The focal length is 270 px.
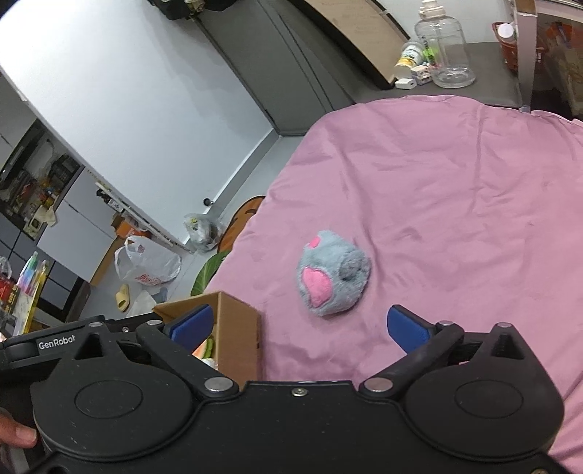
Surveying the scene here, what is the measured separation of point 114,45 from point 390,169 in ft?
4.251

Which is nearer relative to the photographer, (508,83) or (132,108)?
(508,83)

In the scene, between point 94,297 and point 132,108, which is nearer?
point 132,108

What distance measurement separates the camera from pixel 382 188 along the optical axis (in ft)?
1.291

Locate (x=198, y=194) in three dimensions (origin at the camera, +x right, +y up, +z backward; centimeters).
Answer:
(-53.7, 24.0, -134.4)

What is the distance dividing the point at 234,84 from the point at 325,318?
144.1cm

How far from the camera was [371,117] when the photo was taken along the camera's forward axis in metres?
0.486

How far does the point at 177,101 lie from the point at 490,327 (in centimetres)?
142.7

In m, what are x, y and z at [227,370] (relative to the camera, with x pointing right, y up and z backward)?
(-0.083, -0.148, -0.279)

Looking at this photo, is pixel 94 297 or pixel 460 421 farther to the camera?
pixel 94 297

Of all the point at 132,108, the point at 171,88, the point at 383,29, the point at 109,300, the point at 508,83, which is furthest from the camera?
the point at 109,300

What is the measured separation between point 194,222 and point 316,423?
1.316 meters

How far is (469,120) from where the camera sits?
1.193ft

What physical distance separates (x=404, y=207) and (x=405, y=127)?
17.6 centimetres

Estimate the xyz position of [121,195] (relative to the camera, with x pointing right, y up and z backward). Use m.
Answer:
(-0.828, 0.208, -1.055)

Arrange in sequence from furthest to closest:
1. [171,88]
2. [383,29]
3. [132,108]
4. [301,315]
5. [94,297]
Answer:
1. [94,297]
2. [171,88]
3. [132,108]
4. [383,29]
5. [301,315]

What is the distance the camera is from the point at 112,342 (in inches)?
2.65

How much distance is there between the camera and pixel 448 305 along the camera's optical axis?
0.845 ft

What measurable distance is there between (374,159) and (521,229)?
261 millimetres

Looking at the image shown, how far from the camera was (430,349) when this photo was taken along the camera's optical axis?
0.070 meters

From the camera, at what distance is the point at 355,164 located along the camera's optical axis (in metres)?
0.446

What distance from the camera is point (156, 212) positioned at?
1195 mm

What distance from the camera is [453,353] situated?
0.076m
